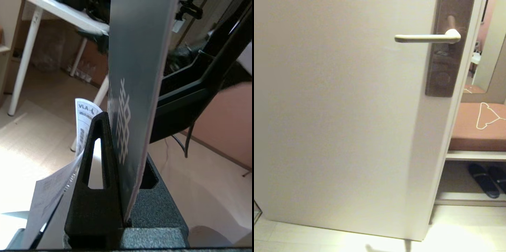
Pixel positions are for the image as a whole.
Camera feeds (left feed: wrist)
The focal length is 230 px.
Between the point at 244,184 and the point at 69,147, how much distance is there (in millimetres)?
1658

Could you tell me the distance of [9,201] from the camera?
3.067 feet

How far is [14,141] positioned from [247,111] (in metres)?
1.96

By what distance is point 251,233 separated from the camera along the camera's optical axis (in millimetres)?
1186

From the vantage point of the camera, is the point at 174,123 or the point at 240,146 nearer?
the point at 174,123

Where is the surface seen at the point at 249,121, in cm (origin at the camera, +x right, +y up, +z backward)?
(107.9, 3.9, -221.6)

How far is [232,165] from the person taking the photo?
94.95 inches

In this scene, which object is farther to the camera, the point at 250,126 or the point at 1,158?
the point at 250,126

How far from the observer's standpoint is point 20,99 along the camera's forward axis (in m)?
1.52

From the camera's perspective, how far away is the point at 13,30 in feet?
3.57

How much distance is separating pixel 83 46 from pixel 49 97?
0.66 m

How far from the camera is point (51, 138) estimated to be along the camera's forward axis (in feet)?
4.59

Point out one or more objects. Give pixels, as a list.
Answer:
- sign (138, 70)

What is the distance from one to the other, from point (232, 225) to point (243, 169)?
1001mm

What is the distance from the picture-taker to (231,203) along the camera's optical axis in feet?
6.04

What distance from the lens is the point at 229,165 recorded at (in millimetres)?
2379

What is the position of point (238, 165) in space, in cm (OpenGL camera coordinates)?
(111.1, -40.1, -248.5)

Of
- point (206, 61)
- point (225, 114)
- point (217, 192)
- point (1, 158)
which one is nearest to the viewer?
point (206, 61)
